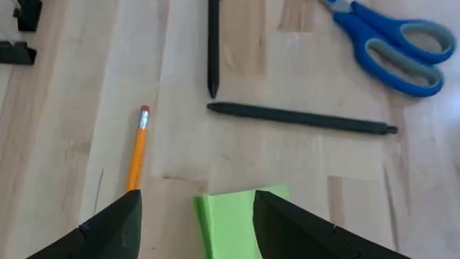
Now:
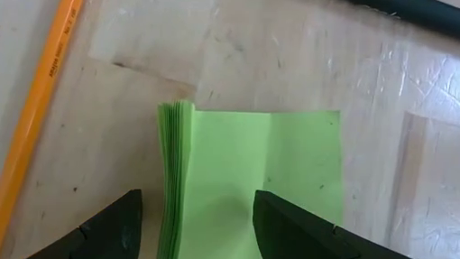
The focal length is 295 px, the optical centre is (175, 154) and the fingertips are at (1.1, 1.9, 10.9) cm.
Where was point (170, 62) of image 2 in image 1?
[193, 172]
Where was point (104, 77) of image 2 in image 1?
[159, 185]
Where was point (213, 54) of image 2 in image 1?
[213, 163]
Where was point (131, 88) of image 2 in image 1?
[174, 189]
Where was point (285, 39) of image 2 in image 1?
[251, 148]
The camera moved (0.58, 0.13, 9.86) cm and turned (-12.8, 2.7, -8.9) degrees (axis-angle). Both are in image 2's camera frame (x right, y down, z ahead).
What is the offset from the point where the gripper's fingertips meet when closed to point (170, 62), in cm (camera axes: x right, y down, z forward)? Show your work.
Same point in image 1: (193, 172)
Lens distortion: small
Corrected for the turn = (193, 172) rotated by (12.8, -2.7, 8.9) degrees = (181, 107)
Disparity in y = 107 − 62 = 45 px
Pixels from centre = 107 − 154 = -47 px
Depth = (focal length × move down − pixels from centre × move ahead) ÷ disparity = (295 × 0.13 − (-47) × 9.86) ÷ 45 = (38.35 − (-463.42)) ÷ 45 = 501.77 ÷ 45 = 11.2 cm
Right of the camera = (x − centre x) × depth ÷ focal length = (170 − 175) × 11.2 ÷ 295 = -0.2 cm
Down from the camera = (y − centre y) × depth ÷ focal length = (62 − 154) × 11.2 ÷ 295 = -3.5 cm
Offset = (right, down, depth) − fingertips = (-0.2, -3.5, 11.2) − (1.1, 1.9, 10.9) = (-1.3, -5.4, 0.3) cm
Would closing now pinch that exact spot? no
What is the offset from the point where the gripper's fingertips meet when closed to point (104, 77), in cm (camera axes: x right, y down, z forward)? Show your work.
Same point in image 1: (159, 185)
Lens distortion: small
Corrected for the turn = (159, 185) rotated by (12.8, -2.7, 8.9) degrees = (145, 115)
Disparity in x = 145 − 104 = 41 px
Pixels from centre = 145 − 175 = -30 px
Depth = (focal length × move right − pixels from centre × move ahead) ÷ disparity = (295 × 0.58 − (-30) × 9.86) ÷ 41 = (171.1 − (-295.8)) ÷ 41 = 466.9 ÷ 41 = 11.4 cm
Right of the camera = (x − centre x) × depth ÷ focal length = (104 − 175) × 11.4 ÷ 295 = -2.7 cm
Down from the camera = (y − centre y) × depth ÷ focal length = (77 − 154) × 11.4 ÷ 295 = -3.0 cm
Offset = (right, down, depth) − fingertips = (-2.7, -3.0, 11.4) − (1.1, 1.9, 10.9) = (-3.8, -4.9, 0.5) cm
Would closing now pinch that exact spot? no
